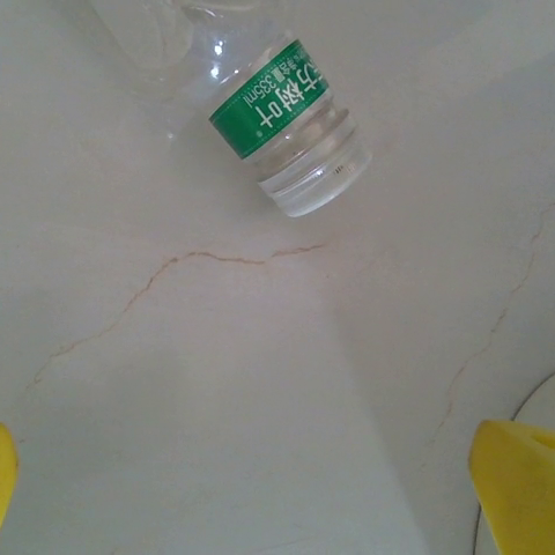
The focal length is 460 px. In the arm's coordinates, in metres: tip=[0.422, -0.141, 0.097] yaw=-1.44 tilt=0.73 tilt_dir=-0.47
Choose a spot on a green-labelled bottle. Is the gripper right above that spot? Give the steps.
Green-labelled bottle: at (274, 100)
Where the gripper would land: (145, 401)
Offset right in the picture ≈ 0.028 m
Offset up in the picture ≈ 0.096 m
Picture right, in the arm's axes = (cos(yaw), sin(yaw)) = (cos(-1.44), sin(-1.44)) = (0.130, -0.991)
Picture up, in the arm's axes = (-sin(yaw), cos(yaw)) = (0.991, 0.130)
Move = offset right * picture right + offset up * picture up = 0.028 * (0.130, -0.991) + 0.096 * (0.991, 0.130) = (0.099, -0.015) m
New position = tip + move = (0.422, -0.141) + (0.099, -0.015) = (0.521, -0.156) m
Distance to move = sqrt(0.099^2 + (-0.015)^2) = 0.100 m
Lined up (within 0.02 m)? 0.100 >= 0.02, so no
